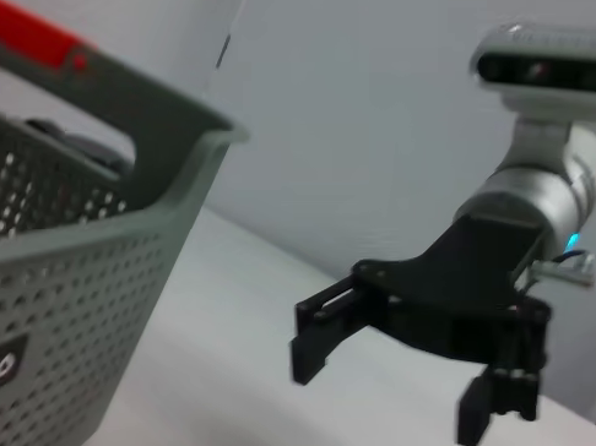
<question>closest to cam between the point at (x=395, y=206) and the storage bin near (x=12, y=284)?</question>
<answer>The storage bin near (x=12, y=284)</answer>
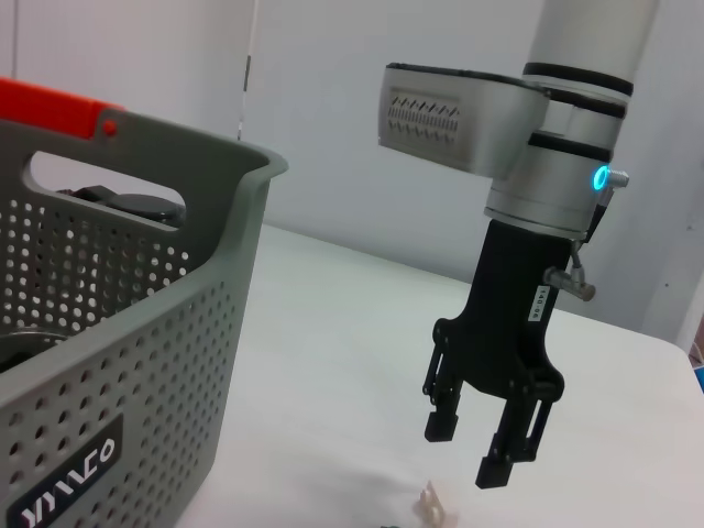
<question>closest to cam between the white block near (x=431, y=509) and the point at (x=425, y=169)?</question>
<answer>The white block near (x=431, y=509)</answer>
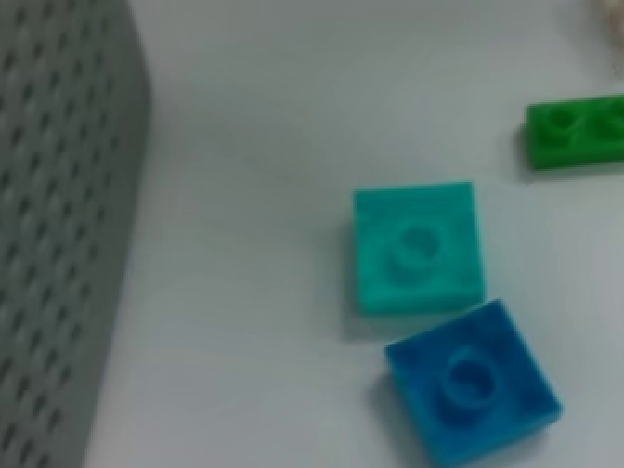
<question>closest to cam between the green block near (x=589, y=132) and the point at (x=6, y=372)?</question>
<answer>The point at (x=6, y=372)</answer>
